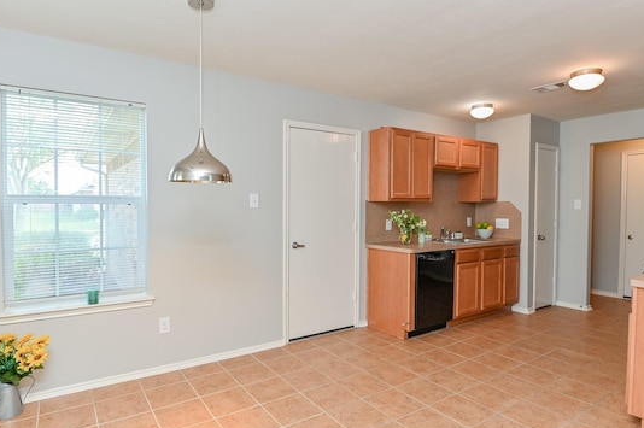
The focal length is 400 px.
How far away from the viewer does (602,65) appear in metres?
3.20

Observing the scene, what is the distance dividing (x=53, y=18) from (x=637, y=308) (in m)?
3.86

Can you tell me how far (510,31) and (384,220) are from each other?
91.2 inches

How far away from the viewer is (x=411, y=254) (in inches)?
152

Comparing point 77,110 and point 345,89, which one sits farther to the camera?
point 345,89

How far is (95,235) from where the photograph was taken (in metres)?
2.84

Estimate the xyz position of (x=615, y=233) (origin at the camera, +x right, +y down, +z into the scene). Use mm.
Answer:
(4221, 279, 5886)

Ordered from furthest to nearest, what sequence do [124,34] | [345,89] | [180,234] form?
[345,89]
[180,234]
[124,34]

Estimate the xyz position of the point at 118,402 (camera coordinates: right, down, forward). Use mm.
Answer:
(-1360, 1258, 2625)

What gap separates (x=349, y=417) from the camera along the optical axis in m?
2.48

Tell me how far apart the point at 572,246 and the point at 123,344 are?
17.4 ft

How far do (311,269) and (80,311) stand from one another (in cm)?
200

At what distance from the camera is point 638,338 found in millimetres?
2367

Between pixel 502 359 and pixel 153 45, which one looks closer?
pixel 153 45

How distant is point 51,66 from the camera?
2.63m

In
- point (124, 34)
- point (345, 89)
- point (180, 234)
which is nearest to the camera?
point (124, 34)

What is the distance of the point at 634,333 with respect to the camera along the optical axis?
2.38 metres

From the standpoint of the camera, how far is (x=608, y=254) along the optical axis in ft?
19.6

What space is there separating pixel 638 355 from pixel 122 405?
3.18 m

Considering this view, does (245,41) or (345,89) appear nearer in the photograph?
(245,41)

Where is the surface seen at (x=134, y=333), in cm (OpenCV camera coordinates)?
(-141, 90, 296)

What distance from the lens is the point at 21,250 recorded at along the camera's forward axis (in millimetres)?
2585

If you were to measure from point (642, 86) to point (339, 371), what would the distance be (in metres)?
3.73
